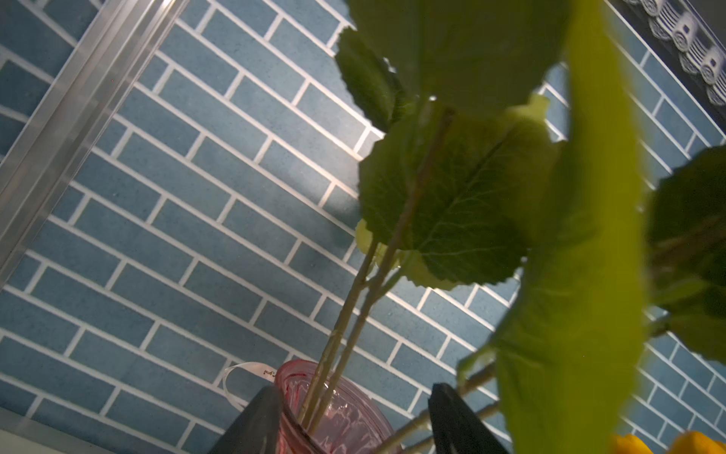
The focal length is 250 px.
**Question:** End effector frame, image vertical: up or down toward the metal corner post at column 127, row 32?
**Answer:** Go up.

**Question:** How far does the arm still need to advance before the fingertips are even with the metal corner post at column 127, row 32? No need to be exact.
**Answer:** About 260 mm.

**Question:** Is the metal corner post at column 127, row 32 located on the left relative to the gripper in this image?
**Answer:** yes

